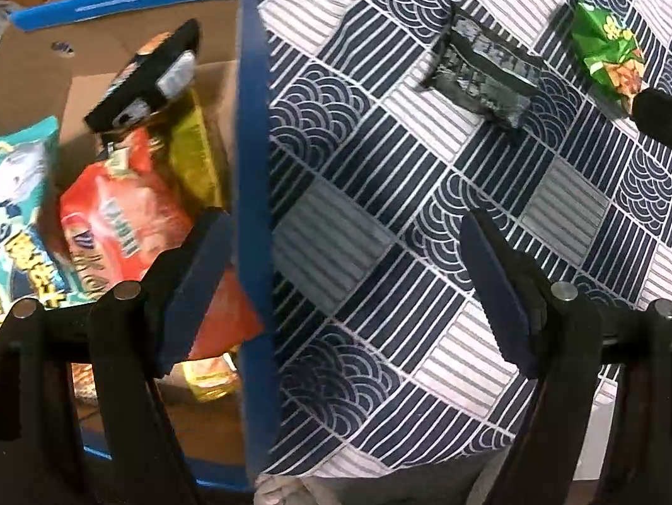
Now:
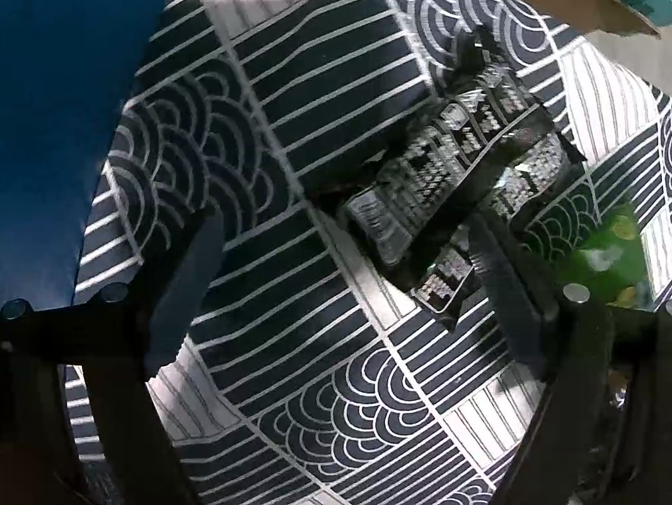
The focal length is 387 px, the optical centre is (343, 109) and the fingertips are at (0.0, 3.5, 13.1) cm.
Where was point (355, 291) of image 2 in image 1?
[422, 141]
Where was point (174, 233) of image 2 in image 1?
[324, 146]
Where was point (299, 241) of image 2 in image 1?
[382, 121]
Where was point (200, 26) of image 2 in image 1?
[295, 54]
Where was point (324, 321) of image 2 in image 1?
[413, 162]
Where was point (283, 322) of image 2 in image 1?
[392, 167]
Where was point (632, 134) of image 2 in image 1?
[551, 17]
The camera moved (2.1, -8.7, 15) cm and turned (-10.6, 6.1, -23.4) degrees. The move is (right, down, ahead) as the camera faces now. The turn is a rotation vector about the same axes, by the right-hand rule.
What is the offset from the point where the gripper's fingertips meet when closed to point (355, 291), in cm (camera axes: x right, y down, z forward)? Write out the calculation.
Same point in image 1: (422, 141)
Lens distortion: large, but it mostly cancels out here
Without the rotation = (422, 141) rotated by (10.6, -6.1, 23.4) degrees = (376, 91)
Shift in y = 91 - 291 = -200 px
Pixels from centre = 91 - 109 = -18 px
Depth = (focal length * move down - pixels from centre * move ahead) / shift = (387 * (-8.7) - (-18) * 15) / (-200) = (-3366.9 - (-270)) / (-200) = -3096.9 / (-200) = 15.5 cm
Right of the camera ≈ 0.5 cm
Down from the camera ≈ 7.9 cm
From the fingertips = (right, down, depth) - fingertips = (0.5, 7.9, 15.5) - (0.0, 3.5, 13.1) = (0.5, 4.4, 2.4) cm
Between the fingers? no
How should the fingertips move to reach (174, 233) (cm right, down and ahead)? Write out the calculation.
Same point in image 1: (324, 146)
Lens distortion: too large to triangulate
Depth by eye ≈ 13.4 cm
Right of the camera ≈ -6.5 cm
Down from the camera ≈ 4.8 cm
From the fingertips = (right, down, depth) - fingertips = (-6.5, 4.8, 13.4) - (0.0, 3.5, 13.1) = (-6.5, 1.3, 0.3) cm
Between the fingers? no
